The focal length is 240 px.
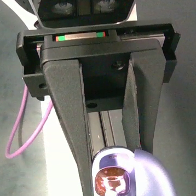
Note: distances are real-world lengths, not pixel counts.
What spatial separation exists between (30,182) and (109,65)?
360 mm

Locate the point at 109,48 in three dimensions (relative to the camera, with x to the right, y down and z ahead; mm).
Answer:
(7, -29, 136)

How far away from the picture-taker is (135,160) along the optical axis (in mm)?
124

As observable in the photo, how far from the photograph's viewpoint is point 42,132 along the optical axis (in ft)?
1.509

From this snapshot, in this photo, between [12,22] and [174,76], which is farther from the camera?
[12,22]

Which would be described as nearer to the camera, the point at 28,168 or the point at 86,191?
the point at 86,191

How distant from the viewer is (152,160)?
124mm

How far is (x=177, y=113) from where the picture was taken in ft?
1.398

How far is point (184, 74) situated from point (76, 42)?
0.358 metres

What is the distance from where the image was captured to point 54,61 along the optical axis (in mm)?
131

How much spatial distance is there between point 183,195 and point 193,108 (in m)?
0.148

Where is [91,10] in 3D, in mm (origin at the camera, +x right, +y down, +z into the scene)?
(-3, -38, 101)

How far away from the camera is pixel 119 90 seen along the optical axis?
17.3cm

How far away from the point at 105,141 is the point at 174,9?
0.317 metres

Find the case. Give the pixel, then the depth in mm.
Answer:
(153,184), 118 mm

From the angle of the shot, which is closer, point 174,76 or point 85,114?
point 85,114

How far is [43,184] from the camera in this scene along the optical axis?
0.429 meters

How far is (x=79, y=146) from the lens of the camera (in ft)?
0.451
